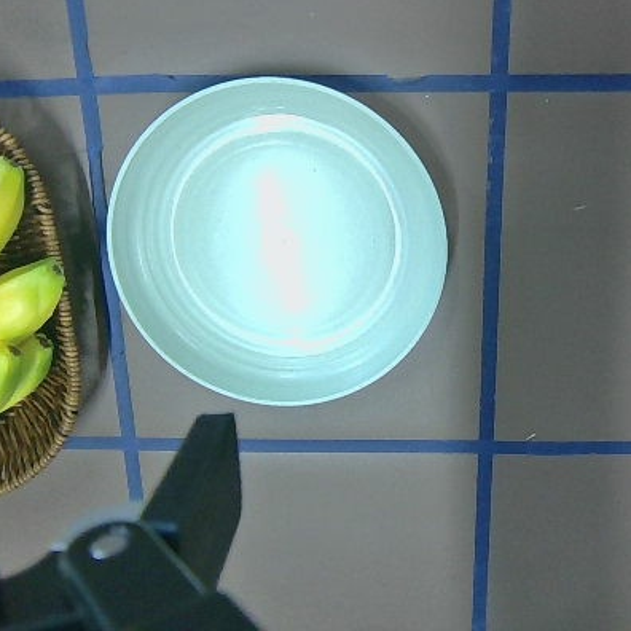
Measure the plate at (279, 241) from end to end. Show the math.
Actual span ≈ 19.5 cm
Opposite edges: (123, 164), (429, 318)
Span in the image = √((429 − 123)² + (318 − 164)²) = 343 px
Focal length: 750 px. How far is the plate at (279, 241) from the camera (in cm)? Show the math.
Distance = focal length × actual span ÷ span in the image = 750 × 19.5 ÷ 343 = 42.6 cm
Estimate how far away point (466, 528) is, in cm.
51.2
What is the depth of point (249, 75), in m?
0.43
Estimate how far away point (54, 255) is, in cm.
41.8
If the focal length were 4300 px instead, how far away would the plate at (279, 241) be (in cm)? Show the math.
Distance = focal length × actual span ÷ span in the image = 4300 × 19.5 ÷ 343 = 244.5 cm
